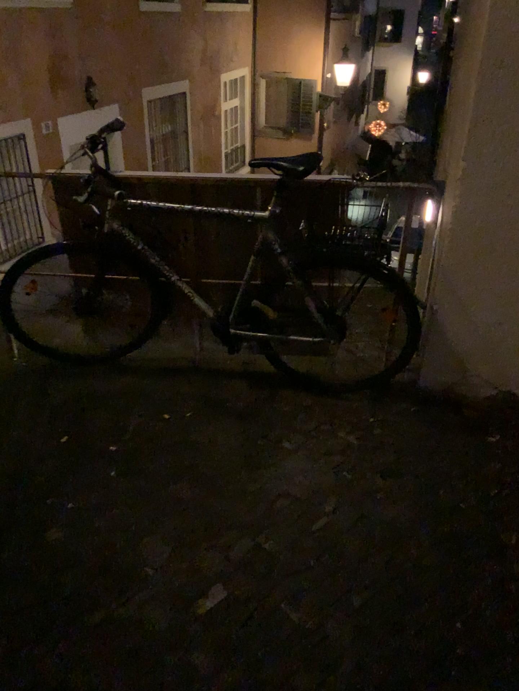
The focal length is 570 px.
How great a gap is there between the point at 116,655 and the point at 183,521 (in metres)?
0.48

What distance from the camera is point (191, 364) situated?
2781 mm

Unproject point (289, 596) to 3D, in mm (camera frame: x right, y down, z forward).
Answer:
(90, 751, 1654)

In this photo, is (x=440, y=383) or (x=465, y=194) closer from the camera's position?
(x=465, y=194)

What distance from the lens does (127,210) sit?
250cm

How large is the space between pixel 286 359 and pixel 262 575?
4.18ft

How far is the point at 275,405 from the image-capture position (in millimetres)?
2494

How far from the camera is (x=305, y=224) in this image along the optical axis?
7.09 feet

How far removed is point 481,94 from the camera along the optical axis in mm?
1930

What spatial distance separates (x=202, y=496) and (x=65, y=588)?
0.53 meters

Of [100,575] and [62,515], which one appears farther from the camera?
[62,515]

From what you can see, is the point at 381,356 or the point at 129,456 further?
the point at 381,356

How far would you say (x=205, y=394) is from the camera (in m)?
2.57

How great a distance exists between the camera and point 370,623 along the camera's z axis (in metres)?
1.58

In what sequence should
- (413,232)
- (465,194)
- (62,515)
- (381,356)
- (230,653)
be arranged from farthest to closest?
(413,232) → (381,356) → (465,194) → (62,515) → (230,653)

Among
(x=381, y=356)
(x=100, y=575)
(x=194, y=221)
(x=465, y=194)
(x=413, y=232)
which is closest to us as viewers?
(x=100, y=575)

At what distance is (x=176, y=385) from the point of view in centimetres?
263

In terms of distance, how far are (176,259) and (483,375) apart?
1.41 meters

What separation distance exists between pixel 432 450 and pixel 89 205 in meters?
1.71

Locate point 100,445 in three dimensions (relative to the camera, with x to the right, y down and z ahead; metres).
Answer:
(-0.63, 0.43, 2.26)

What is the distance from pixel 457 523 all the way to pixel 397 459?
0.36 m

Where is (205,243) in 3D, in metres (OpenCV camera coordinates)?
(-0.23, -0.42, 2.50)

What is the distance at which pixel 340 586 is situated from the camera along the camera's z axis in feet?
5.52
